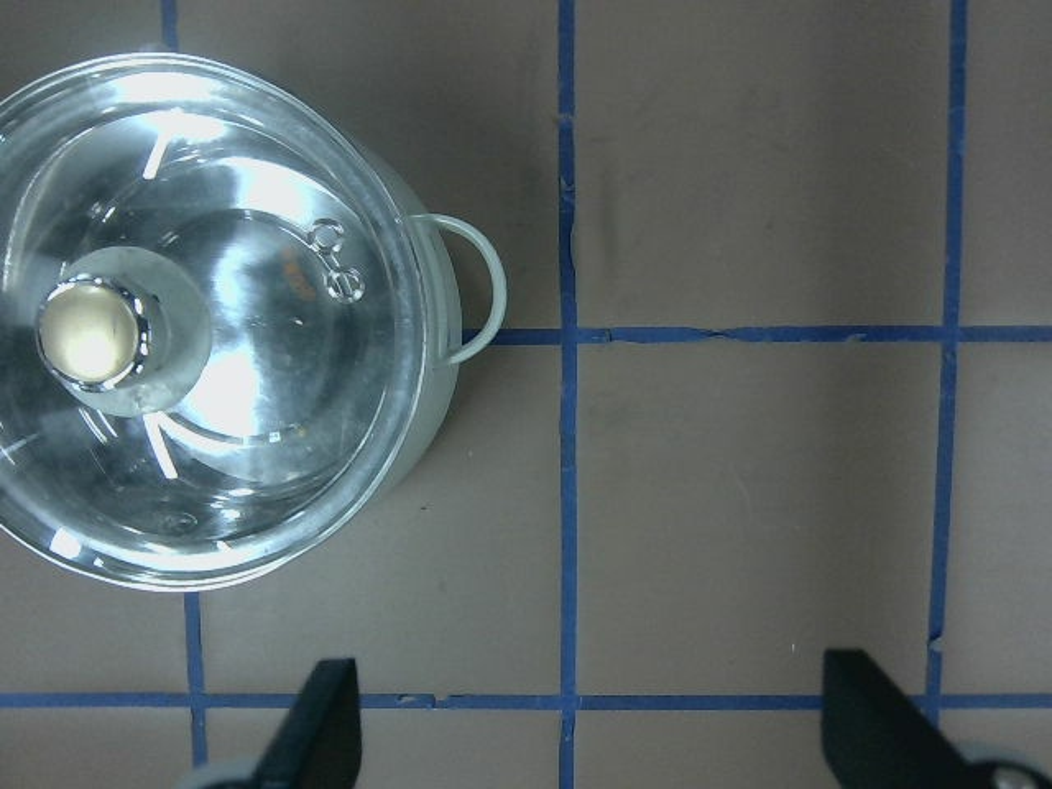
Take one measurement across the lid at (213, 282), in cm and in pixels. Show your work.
Real size ≈ 23.3 cm
Endpoints: (213, 63), (213, 584)
Size in pixels = 584 - 63 = 521 px
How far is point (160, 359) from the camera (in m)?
0.298
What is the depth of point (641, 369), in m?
0.475
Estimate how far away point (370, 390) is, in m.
0.429
